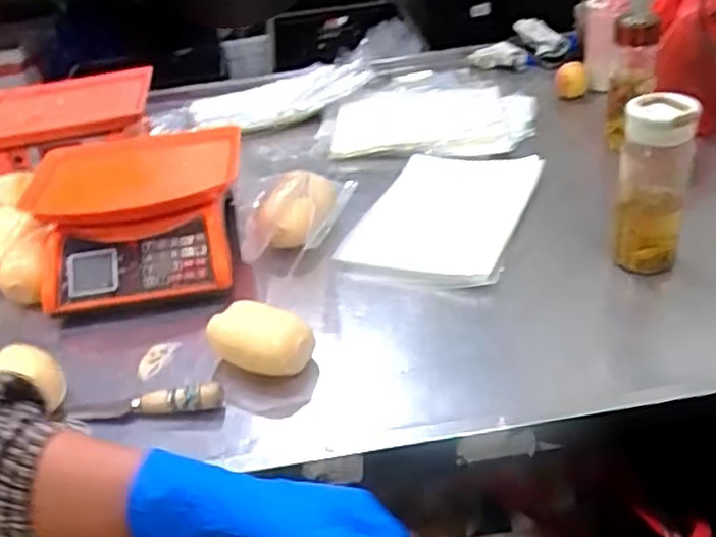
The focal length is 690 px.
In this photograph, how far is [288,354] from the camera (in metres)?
0.744

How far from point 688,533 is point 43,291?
0.848 metres

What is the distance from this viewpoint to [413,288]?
2.817ft

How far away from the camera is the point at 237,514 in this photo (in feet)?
1.210

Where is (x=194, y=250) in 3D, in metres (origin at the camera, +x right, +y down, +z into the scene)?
(-0.209, -0.023, 0.885)

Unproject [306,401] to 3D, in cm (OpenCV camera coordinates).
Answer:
(-5.3, 13.8, 71.8)

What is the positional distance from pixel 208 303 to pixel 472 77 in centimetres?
93.4

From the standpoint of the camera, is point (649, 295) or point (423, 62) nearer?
point (649, 295)

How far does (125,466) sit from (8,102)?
1.109 m

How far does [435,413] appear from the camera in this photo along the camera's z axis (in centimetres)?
65.7

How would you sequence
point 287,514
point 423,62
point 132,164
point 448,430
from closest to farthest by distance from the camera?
point 287,514 → point 448,430 → point 132,164 → point 423,62

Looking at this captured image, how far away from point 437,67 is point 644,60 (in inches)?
23.35

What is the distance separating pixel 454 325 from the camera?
0.787m

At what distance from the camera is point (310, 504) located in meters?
0.385

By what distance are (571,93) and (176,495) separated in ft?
3.553

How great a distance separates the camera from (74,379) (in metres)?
0.858

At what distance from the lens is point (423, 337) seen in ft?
2.584

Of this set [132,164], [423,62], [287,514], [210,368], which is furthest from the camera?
[423,62]

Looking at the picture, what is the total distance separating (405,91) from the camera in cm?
130.8

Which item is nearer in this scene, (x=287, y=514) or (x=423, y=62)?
(x=287, y=514)

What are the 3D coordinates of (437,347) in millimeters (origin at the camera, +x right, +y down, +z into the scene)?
(87, 87, 767)

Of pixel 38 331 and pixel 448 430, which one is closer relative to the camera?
pixel 448 430

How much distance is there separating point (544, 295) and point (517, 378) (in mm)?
177
